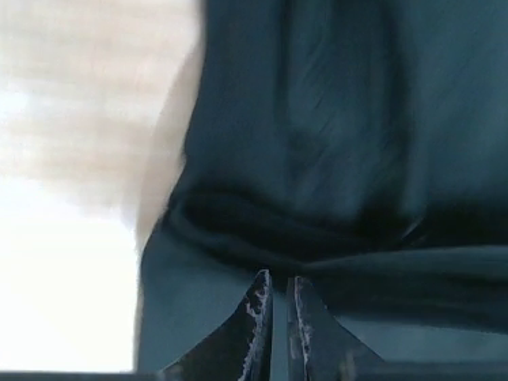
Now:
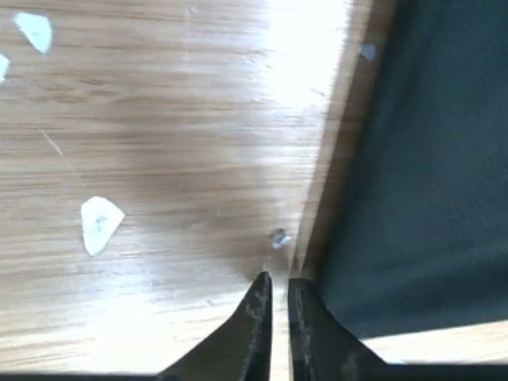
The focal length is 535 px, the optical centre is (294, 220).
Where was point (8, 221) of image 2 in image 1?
out of view
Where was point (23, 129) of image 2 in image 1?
out of view
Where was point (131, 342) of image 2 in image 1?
out of view
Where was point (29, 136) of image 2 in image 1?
out of view
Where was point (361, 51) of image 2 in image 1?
out of view
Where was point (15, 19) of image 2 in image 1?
out of view
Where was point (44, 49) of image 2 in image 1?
out of view
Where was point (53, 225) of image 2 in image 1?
out of view
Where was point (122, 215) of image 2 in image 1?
out of view
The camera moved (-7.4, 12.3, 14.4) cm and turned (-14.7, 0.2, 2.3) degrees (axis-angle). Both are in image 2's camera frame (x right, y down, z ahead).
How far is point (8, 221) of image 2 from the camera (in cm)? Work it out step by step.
Match in image 1: out of view, so can't triangulate
Estimated depth ~ 11.3 cm
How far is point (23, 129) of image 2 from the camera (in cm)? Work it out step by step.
Match in image 1: out of view, so can't triangulate
Estimated depth ~ 10.2 cm
